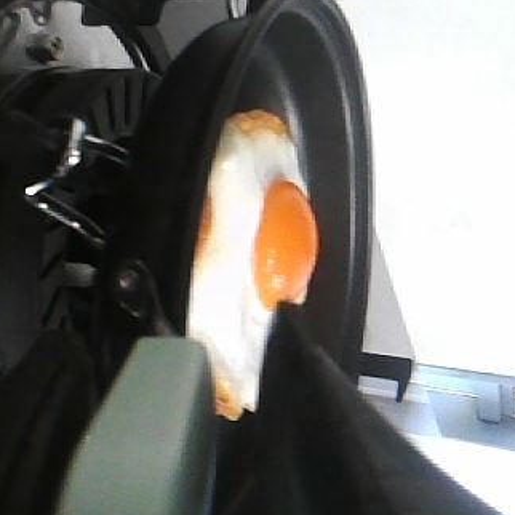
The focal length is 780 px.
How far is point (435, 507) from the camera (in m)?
0.073
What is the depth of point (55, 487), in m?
0.087
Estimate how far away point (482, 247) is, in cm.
77.9
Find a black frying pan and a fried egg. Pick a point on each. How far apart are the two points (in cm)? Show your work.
Black frying pan: at (283, 58), depth ≈ 24.2 cm
Fried egg: at (256, 256), depth ≈ 22.2 cm
Offset across the image ≈ 6.1 cm
Depth offset = 24.2 − 22.2 = 2.0 cm
Distance = √(offset across the image² + depth offset²) = √(6.1² + 2.0²) = 6.4 cm
